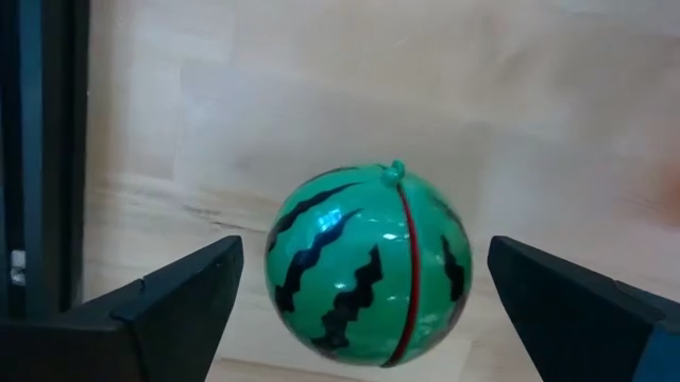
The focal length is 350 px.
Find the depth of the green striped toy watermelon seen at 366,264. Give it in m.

0.083m

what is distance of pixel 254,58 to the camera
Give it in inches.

4.9in

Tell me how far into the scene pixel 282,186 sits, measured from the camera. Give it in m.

0.136m

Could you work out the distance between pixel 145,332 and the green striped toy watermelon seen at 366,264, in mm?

47mm

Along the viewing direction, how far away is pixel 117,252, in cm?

14.2cm

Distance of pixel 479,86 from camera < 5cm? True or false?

False

